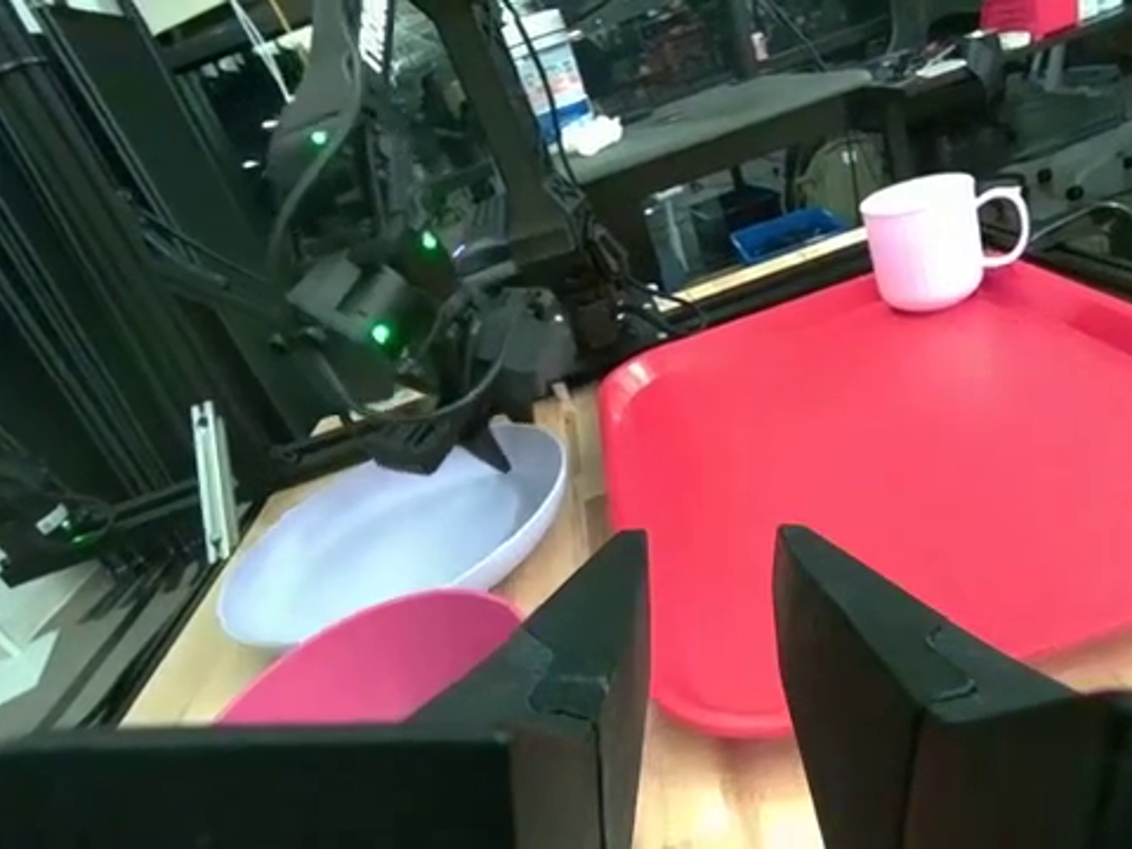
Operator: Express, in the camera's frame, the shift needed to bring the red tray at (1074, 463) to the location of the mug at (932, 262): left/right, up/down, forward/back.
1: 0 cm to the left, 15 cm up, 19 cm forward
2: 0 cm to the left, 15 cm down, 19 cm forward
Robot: 1
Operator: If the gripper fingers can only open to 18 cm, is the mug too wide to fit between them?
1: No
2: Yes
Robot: 1
